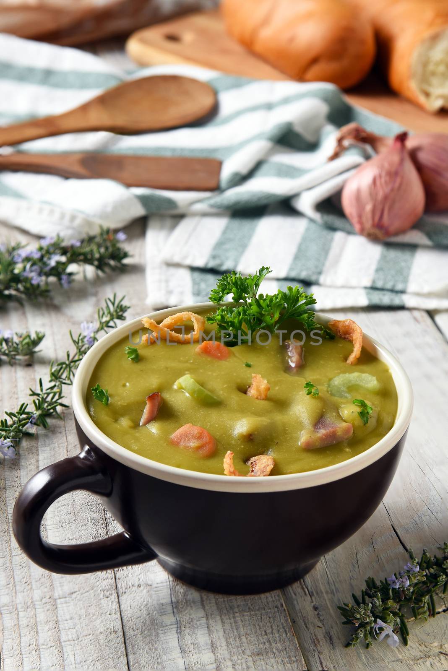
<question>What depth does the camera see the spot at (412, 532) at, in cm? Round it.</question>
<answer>approx. 42 cm</answer>
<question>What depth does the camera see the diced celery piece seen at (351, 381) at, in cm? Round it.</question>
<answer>approx. 39 cm</answer>
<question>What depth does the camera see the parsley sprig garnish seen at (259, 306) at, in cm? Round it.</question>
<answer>approx. 41 cm</answer>
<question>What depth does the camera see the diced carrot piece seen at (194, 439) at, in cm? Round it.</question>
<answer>approx. 36 cm</answer>
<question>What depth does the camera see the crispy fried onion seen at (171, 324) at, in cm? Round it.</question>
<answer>approx. 42 cm</answer>
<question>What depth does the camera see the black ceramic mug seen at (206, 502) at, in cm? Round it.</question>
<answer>approx. 35 cm</answer>
